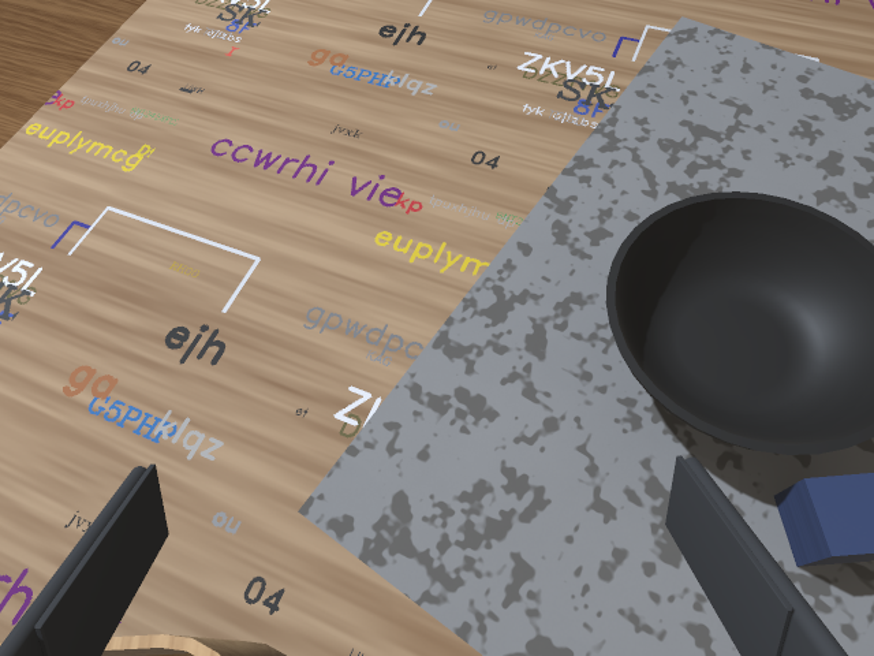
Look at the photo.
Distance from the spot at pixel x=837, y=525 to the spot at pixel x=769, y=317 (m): 0.080 m
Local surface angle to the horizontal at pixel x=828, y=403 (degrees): 46 degrees
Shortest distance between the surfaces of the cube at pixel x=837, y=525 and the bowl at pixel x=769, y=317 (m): 0.007 m
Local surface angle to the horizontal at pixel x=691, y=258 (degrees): 45 degrees
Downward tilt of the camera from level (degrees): 61 degrees
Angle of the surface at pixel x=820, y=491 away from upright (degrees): 90 degrees
